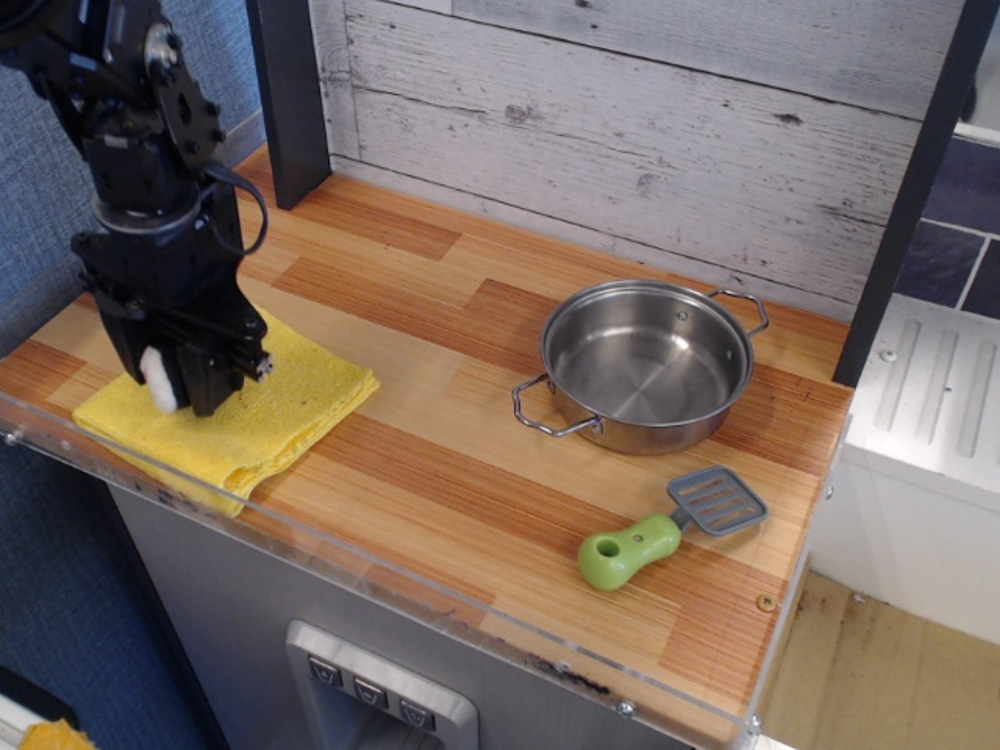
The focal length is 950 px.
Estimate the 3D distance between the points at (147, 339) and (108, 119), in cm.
12.6
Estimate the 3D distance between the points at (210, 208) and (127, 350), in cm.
9.0
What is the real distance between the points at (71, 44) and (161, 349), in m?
0.20
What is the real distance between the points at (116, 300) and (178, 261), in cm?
5.3
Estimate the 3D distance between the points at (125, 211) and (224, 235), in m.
0.05
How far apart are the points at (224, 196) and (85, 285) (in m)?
0.09
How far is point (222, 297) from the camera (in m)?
0.40
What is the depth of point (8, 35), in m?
0.25
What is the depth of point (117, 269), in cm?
40.7
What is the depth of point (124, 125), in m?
0.34
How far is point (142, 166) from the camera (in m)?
0.35
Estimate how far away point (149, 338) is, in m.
0.44
